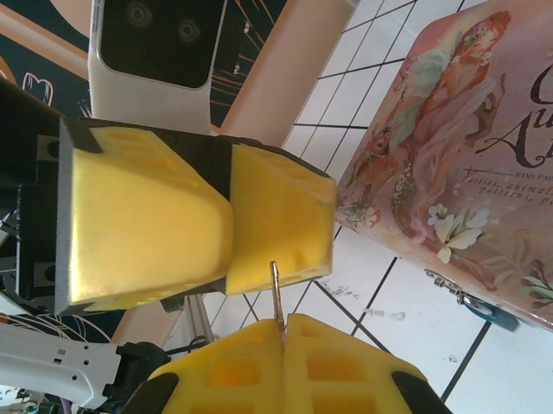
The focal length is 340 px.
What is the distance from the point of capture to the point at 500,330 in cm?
21.5

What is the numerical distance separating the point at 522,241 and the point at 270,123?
2.040 ft

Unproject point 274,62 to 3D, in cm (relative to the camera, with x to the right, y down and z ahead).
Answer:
(-0.4, -30.7, 70.5)

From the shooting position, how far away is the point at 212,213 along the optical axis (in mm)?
67

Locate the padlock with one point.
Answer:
[497,315]

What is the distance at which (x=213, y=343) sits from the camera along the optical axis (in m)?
0.07

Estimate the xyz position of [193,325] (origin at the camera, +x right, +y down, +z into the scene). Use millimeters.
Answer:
(-161, 223, 660)

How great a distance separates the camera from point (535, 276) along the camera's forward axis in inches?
5.36

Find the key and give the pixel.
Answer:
(275, 294)

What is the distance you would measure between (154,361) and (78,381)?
0.291 ft

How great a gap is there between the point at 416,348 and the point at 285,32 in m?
0.65

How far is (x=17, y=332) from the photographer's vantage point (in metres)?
0.37

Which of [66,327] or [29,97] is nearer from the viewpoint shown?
[29,97]

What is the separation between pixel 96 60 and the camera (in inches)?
4.70

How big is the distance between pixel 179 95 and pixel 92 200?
79 millimetres

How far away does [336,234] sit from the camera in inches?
15.96

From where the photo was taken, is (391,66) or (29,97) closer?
(29,97)

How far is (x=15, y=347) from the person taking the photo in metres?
0.36

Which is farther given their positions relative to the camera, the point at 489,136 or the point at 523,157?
the point at 489,136
